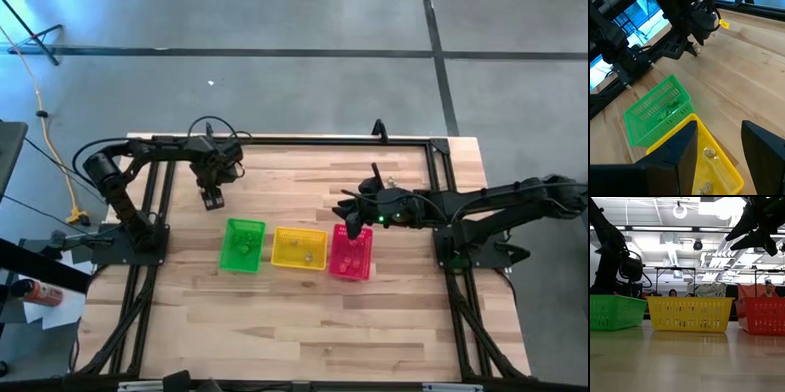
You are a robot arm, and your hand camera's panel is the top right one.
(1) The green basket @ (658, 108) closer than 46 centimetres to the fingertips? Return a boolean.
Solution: true
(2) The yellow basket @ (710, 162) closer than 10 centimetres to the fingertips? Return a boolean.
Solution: false
